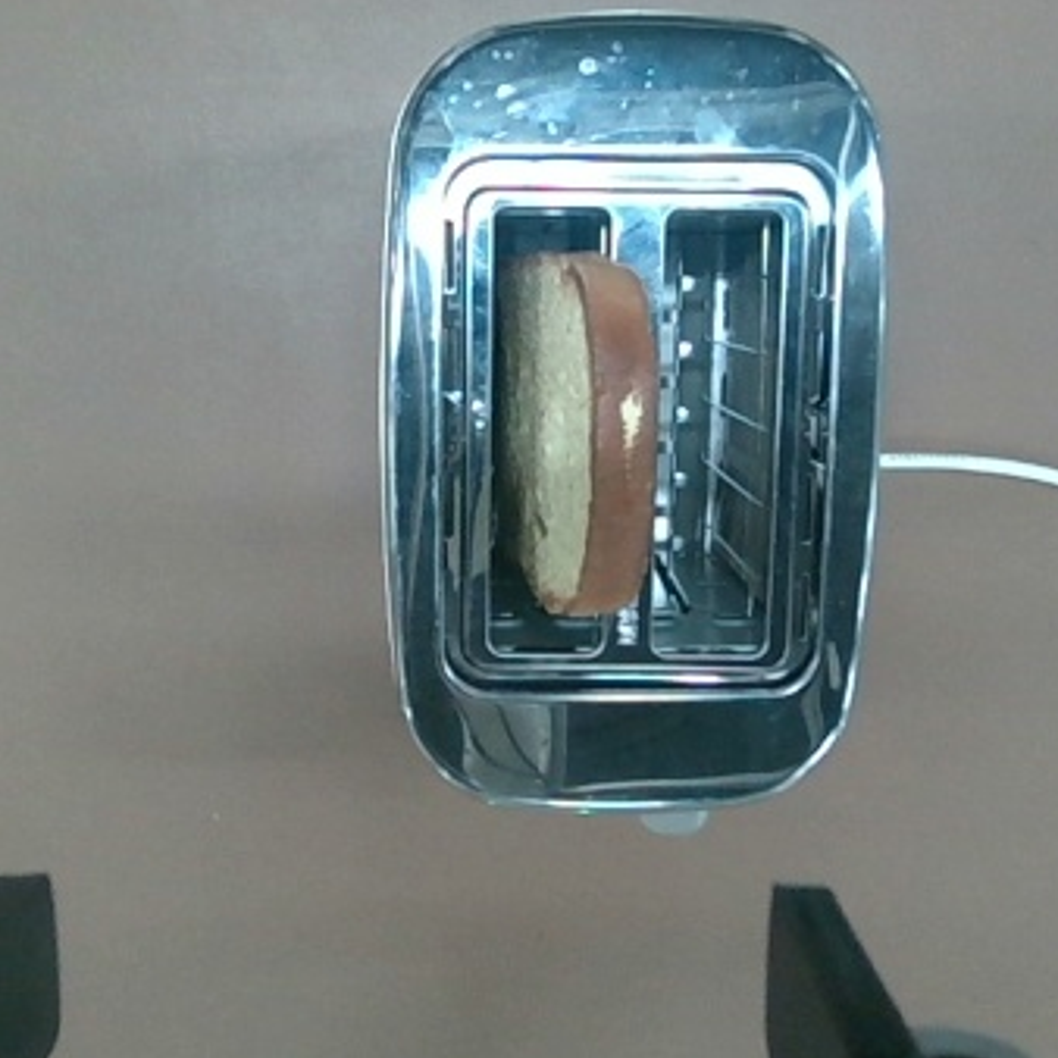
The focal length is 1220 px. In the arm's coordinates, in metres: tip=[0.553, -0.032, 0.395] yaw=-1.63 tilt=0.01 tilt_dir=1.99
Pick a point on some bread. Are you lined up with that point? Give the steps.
Bread: at (577, 355)
Where the gripper would land: (471, 578)
Gap right in the picture: about 0.031 m
Gap up in the picture: about 0.070 m
Picture right, in the arm's axes = (cos(yaw), sin(yaw)) = (cos(-1.63), sin(-1.63)) = (-0.059, -0.998)
Picture up, in the arm's axes = (-sin(yaw), cos(yaw)) = (0.998, -0.059)
Move = gap right * picture right + gap up * picture up = 0.031 * (-0.059, -0.998) + 0.070 * (0.998, -0.059) = (0.068, -0.035) m
Target = tip + move = (0.553, -0.032) + (0.068, -0.035) = (0.621, -0.067) m
Length of the move = sqrt(0.068^2 + (-0.035)^2) = 0.076 m
Lined up (within 0.02 m)? 0.076 >= 0.02, so no
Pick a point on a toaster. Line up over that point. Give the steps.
Toaster: at (696, 151)
Where the gripper would land: (471, 578)
Gap right in the picture: about 0.068 m
Gap up in the picture: about 0.129 m
Picture right, in the arm's axes = (cos(yaw), sin(yaw)) = (cos(-1.63), sin(-1.63)) = (-0.059, -0.998)
Picture up, in the arm's axes = (-sin(yaw), cos(yaw)) = (0.998, -0.059)
Move = gap right * picture right + gap up * picture up = 0.068 * (-0.059, -0.998) + 0.129 * (0.998, -0.059) = (0.125, -0.075) m
Target = tip + move = (0.553, -0.032) + (0.125, -0.075) = (0.678, -0.107) m
Length of the move = sqrt(0.125^2 + (-0.075)^2) = 0.146 m
Lined up to begin with (within 0.02 m)? 0.146 >= 0.02, so no
